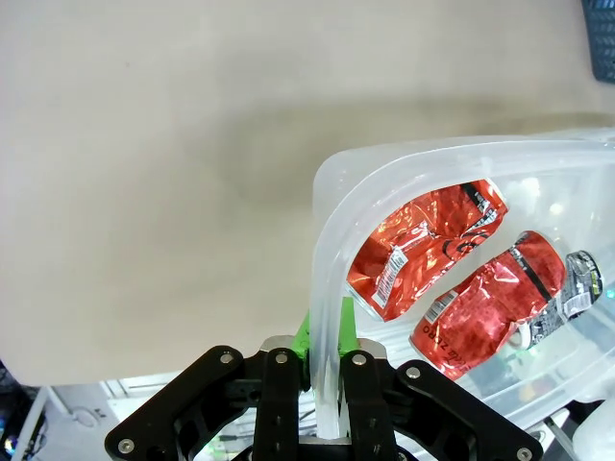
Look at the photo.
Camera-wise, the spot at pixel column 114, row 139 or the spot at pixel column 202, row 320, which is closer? Should be the spot at pixel column 114, row 139.
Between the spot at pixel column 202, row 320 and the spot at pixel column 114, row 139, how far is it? approx 21.0 cm
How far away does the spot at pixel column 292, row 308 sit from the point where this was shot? About 37.9 cm.
